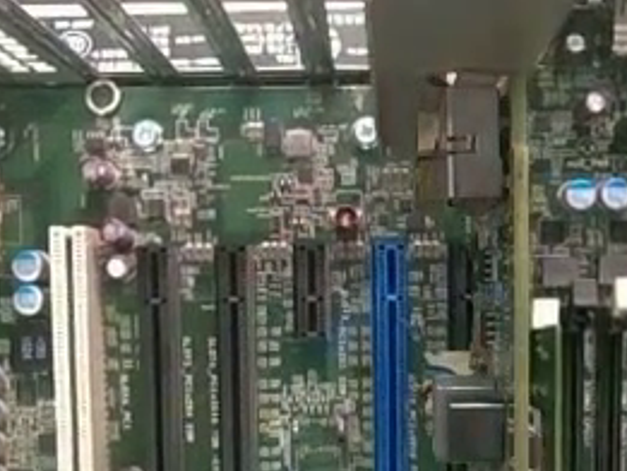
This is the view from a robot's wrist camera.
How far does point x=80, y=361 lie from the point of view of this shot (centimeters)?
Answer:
24.6
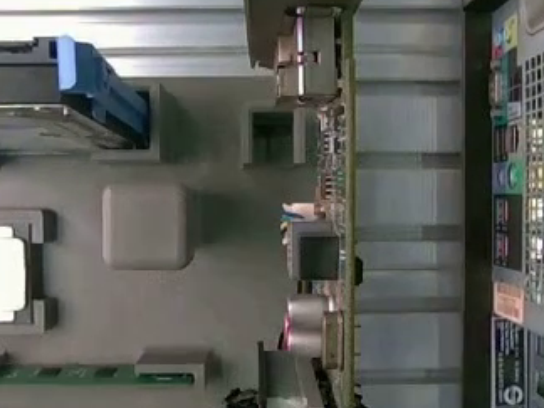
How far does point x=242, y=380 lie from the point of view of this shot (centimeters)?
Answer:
35.5
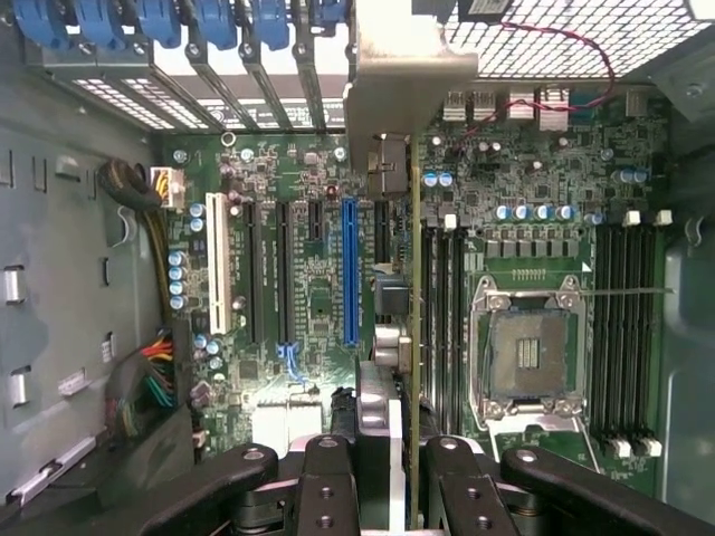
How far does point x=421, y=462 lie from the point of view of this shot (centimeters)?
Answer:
11.1
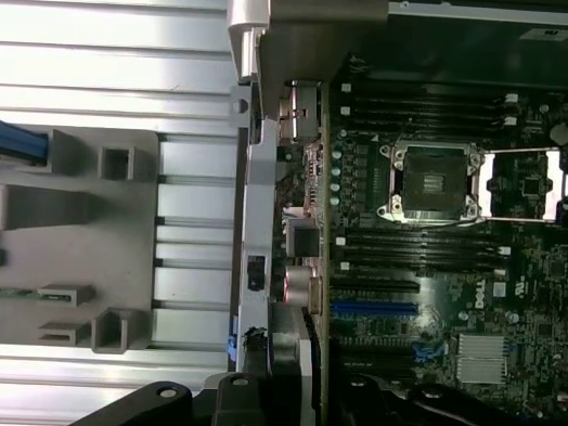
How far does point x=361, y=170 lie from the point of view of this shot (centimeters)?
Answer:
38.3
